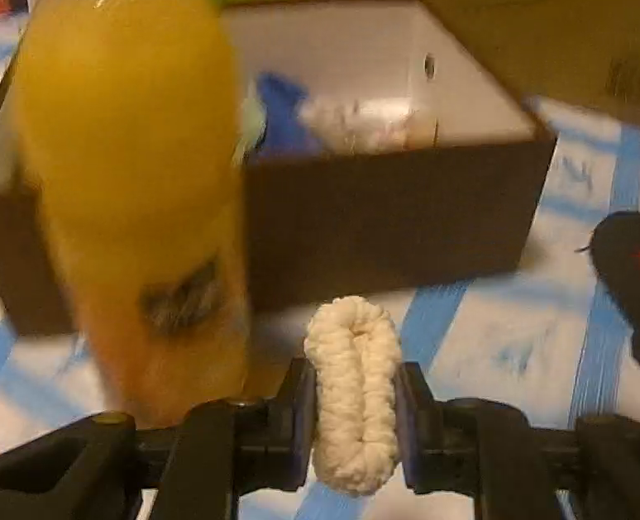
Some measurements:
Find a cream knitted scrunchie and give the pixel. (353, 393)
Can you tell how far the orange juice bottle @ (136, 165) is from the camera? Roughly 20.3 cm.
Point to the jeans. No jeans in this image.
